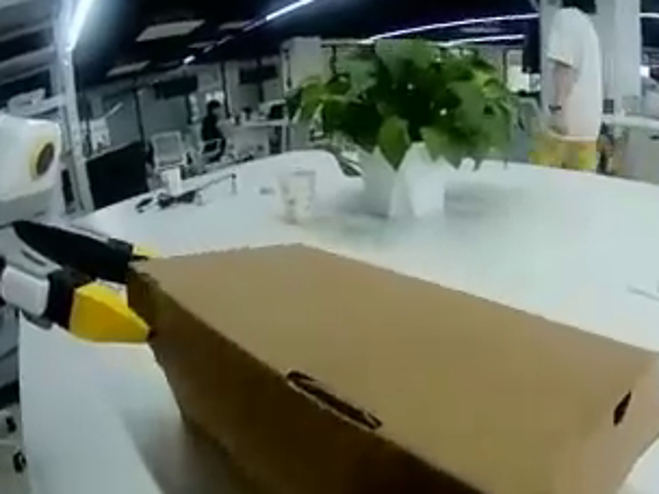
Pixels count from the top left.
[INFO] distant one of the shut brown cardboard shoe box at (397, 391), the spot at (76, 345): spot at (76, 345)
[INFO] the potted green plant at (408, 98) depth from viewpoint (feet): 2.1
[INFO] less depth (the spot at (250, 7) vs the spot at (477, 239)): spot at (477, 239)
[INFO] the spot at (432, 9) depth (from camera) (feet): 18.3
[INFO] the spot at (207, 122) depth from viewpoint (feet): 21.5
